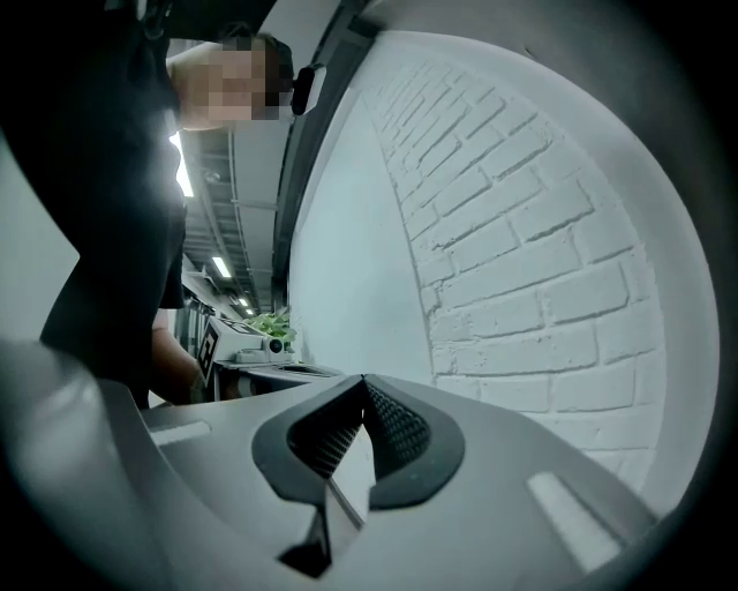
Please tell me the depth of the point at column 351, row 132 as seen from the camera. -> 82.4 centimetres
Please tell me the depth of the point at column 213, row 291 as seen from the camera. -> 346.3 centimetres
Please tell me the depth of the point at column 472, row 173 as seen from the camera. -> 27.6 centimetres
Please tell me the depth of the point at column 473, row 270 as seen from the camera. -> 28.9 centimetres
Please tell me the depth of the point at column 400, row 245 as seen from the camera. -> 45.9 centimetres
